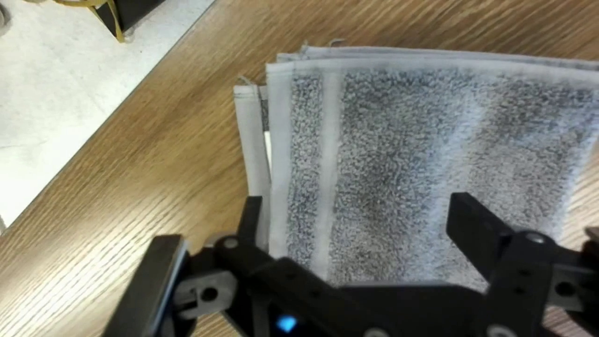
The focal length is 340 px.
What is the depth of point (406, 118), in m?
0.202
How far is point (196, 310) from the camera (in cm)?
11.3
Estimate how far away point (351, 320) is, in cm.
7.2
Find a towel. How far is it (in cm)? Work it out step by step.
Pixel: (402, 129)
Endpoints: (272, 165), (577, 174)
Apparent size = √((577 − 272)² + (174 − 165)²) = 305 px
Actual size ≈ 18.7 cm
Distance from the camera = focal length × actual size / apparent size = 340 × 18.7 / 305 = 20.8 cm
